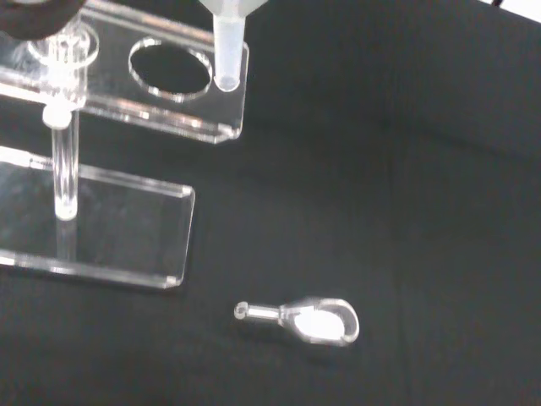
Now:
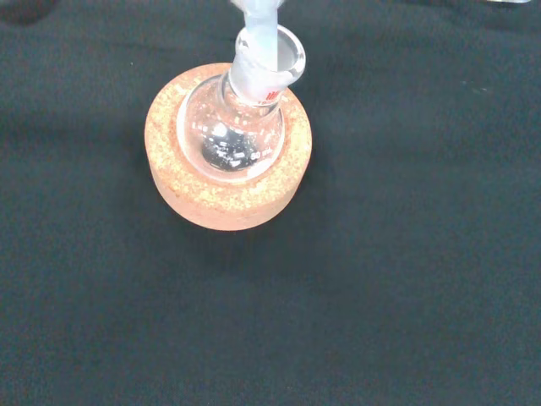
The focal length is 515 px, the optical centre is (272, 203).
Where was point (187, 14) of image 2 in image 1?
[69, 351]
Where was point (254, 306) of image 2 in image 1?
out of view
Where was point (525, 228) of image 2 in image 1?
out of view
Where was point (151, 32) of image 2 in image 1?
[35, 368]
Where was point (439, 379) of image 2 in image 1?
out of view
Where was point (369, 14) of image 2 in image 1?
[220, 352]
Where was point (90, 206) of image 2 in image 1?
out of view
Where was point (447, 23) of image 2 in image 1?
[279, 361]
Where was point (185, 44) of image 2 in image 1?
[62, 380]
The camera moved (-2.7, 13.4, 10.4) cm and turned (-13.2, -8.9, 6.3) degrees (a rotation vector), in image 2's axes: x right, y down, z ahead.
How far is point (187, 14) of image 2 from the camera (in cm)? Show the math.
In image 1: (69, 351)
Lens distortion: small
Without the rotation = (69, 351) rotated by (13.2, 8.9, -6.3) degrees = (173, 240)
Shift in y = 240 - 14 = 226 px
Pixels from centre = 240 - 203 = 37 px
Depth = (focal length * move down - pixels from centre * move ahead) / shift = (515 * 13.4 - 37 * 10.4) / 226 = (6901 - 384.8) / 226 = 6516.2 / 226 = 28.8 cm
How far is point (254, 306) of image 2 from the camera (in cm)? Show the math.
In image 1: out of view, so can't triangulate
Depth by eye: about 24.3 cm
